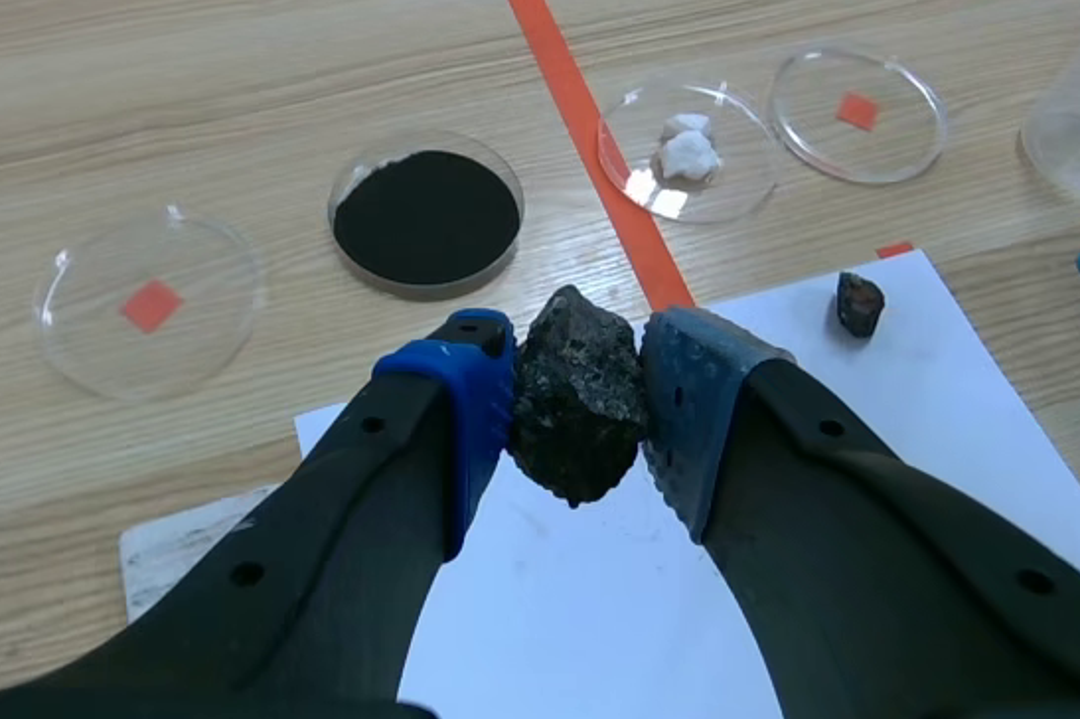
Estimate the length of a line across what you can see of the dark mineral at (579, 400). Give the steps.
Physical span ≈ 2.5 cm
Endpoints: (517, 361), (641, 440)
Span in pixels = sqrt((641 - 517)^2 + (440 - 361)^2) = 147 px
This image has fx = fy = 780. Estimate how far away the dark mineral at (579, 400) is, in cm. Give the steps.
Depth = focal length * physical span / span in pixels = 780 * 2.5 / 147 = 13.3 cm
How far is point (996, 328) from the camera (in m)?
0.342
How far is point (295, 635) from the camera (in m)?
0.071
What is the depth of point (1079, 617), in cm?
6.8
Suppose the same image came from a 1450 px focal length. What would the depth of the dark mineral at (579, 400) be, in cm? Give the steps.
Depth = focal length * physical span / span in pixels = 1450 * 2.5 / 147 = 24.7 cm
